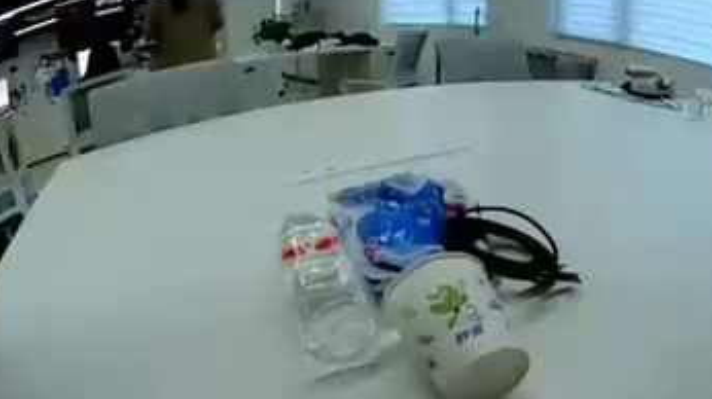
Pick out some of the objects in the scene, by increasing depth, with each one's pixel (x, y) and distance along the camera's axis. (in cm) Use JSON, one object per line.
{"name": "clear plastic bottle", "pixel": [340, 325], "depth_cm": 31.9}
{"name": "black coiled cable", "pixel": [509, 254], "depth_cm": 40.0}
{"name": "blue plastic package", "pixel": [387, 225], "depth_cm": 40.1}
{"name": "gray mesh chair", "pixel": [459, 60], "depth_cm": 160.1}
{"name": "green potted plant", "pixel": [276, 29], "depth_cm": 324.6}

